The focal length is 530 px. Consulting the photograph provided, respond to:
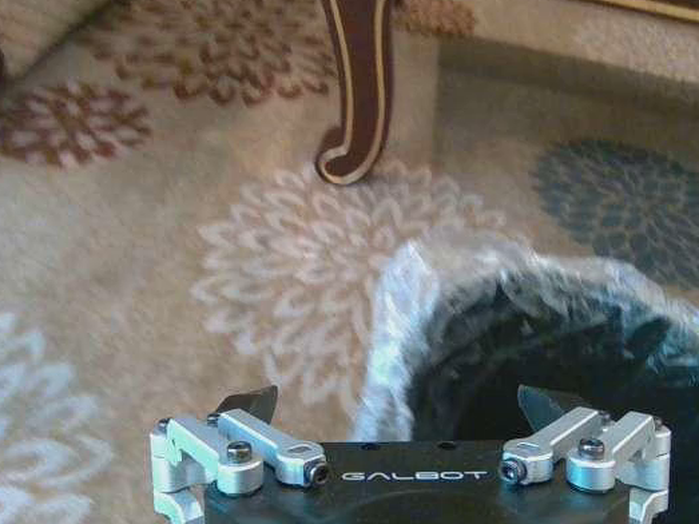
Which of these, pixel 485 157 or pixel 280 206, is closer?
pixel 280 206

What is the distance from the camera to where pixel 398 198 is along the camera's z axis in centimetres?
77.4

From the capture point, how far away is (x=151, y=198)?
0.71 metres

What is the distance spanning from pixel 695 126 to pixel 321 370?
97.6cm

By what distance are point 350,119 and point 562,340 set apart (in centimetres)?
45.8

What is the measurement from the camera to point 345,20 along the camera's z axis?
2.010 feet

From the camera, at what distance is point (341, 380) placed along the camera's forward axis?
554 mm

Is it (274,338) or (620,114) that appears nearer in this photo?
(274,338)

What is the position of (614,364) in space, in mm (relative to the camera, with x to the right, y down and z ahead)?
(171, 66, 332)

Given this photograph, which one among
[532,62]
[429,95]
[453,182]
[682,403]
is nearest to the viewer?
[682,403]

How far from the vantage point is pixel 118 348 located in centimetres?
54.8

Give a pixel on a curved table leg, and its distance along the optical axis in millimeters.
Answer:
(360, 68), 650 millimeters

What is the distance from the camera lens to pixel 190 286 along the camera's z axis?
2.017 ft

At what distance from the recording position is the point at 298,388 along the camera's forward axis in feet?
1.78

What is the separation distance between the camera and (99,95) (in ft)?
2.79

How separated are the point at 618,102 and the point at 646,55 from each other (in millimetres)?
308

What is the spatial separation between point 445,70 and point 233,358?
0.78 m

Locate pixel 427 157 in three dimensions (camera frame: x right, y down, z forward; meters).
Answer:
(0.126, -0.169, 0.853)
